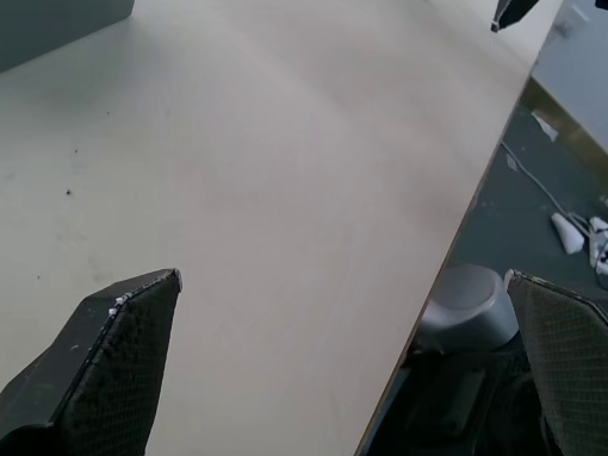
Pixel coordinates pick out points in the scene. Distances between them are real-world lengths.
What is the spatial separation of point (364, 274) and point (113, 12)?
6.22 inches

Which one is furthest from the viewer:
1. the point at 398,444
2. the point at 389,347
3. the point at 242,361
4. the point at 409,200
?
the point at 398,444

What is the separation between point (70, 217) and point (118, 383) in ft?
0.36

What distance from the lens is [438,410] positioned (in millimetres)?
324

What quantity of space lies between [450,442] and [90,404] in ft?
0.95

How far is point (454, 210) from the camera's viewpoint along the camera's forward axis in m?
0.27

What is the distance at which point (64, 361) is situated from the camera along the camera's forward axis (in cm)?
6.2

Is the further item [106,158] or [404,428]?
[404,428]

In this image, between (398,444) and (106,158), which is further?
(398,444)

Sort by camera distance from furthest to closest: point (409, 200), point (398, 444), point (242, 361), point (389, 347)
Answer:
point (398, 444) → point (409, 200) → point (389, 347) → point (242, 361)

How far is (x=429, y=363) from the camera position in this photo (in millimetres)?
383

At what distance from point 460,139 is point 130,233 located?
0.23 metres

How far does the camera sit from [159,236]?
172 millimetres

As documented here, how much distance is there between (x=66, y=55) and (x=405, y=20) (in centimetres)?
24.9

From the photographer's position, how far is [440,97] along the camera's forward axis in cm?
32.4

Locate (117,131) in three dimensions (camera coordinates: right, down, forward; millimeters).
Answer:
(-73, -38, 185)

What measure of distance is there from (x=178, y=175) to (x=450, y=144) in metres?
0.18

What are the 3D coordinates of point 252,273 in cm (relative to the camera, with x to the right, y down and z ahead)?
(-2.0, 1.8, 18.4)

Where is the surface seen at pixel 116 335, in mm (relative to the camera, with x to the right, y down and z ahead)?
(-28, 16, 68)

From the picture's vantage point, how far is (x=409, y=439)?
321 millimetres

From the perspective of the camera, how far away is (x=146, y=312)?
0.08 m

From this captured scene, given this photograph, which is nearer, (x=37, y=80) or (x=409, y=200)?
(x=37, y=80)

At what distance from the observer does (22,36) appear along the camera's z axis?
0.563 feet
